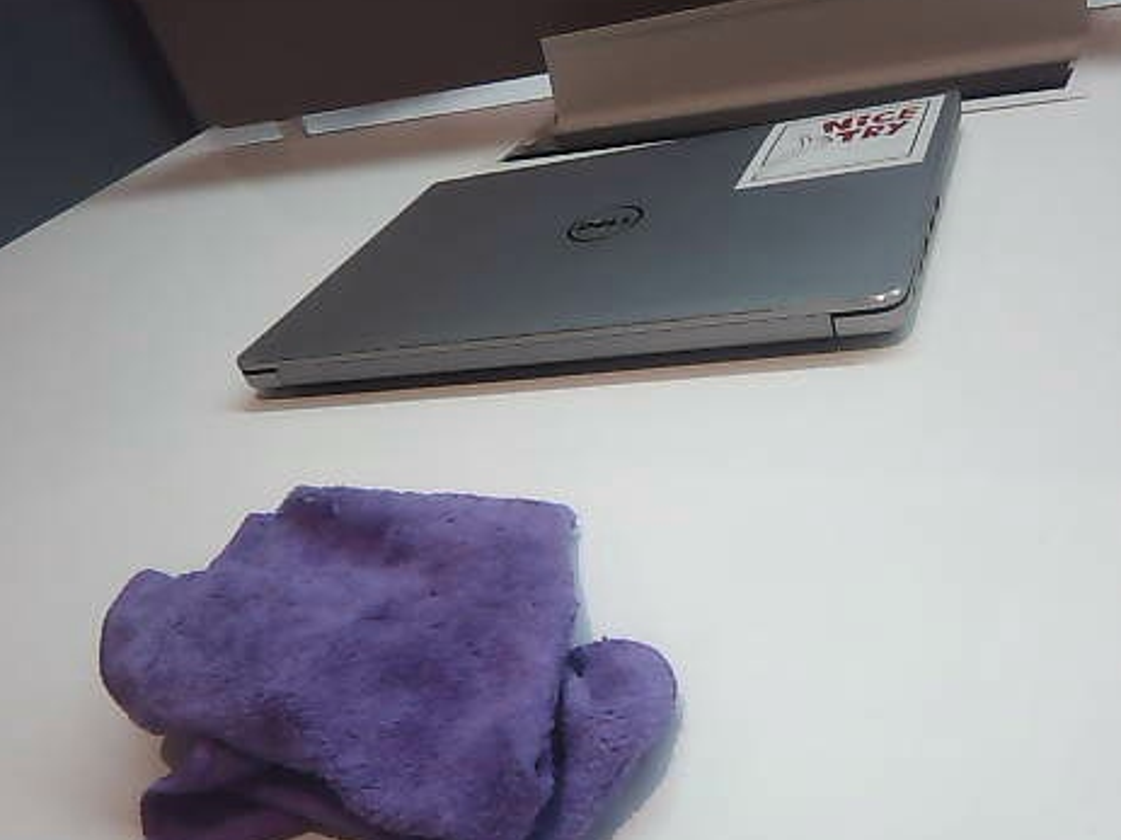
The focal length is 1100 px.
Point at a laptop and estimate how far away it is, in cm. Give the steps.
Position in the image: (613, 252)
Edge pixels: (277, 322), (937, 215)
Size in the image = √((937 - 277)² + (322 - 215)²) = 669 px
Real size ≈ 32.3 cm
Depth = focal length × real size / size in the image = 1100 × 32.3 / 669 = 53.1 cm
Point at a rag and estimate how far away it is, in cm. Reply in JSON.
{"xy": [383, 679], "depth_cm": 28.3}
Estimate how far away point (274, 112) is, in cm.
96.7
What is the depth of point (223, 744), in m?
0.288
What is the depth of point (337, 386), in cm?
52.4
